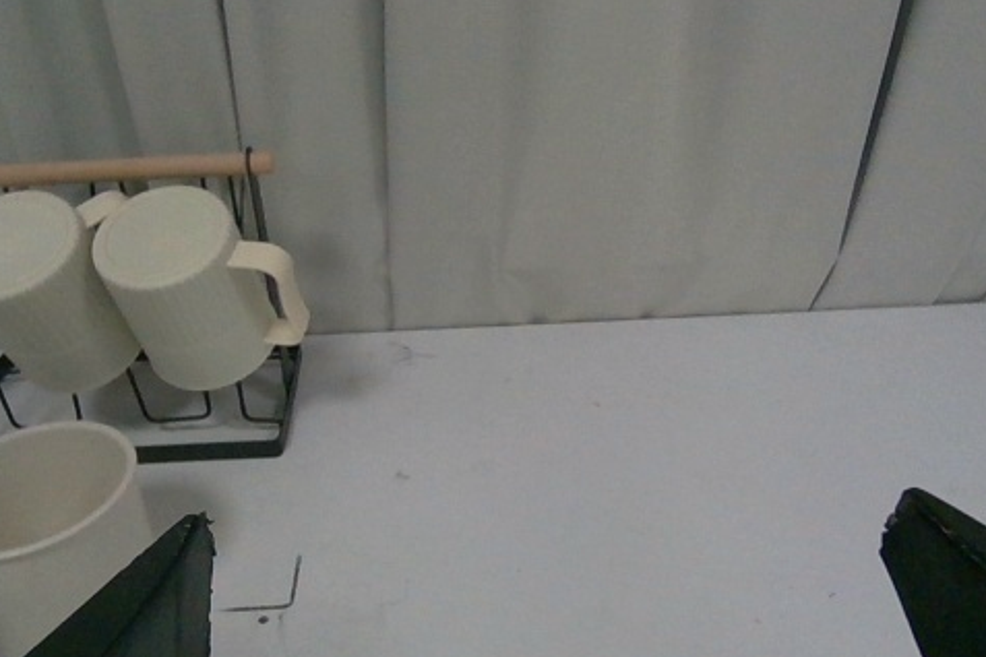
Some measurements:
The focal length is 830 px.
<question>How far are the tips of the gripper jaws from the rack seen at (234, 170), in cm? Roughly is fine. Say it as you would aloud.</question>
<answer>forty-three centimetres</answer>
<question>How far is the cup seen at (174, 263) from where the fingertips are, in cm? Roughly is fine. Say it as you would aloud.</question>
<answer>thirty-six centimetres</answer>
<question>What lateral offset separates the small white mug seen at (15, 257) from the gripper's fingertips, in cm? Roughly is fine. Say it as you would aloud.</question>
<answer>left by twenty-four centimetres</answer>
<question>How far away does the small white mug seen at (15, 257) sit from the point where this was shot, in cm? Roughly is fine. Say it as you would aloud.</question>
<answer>forty-three centimetres</answer>
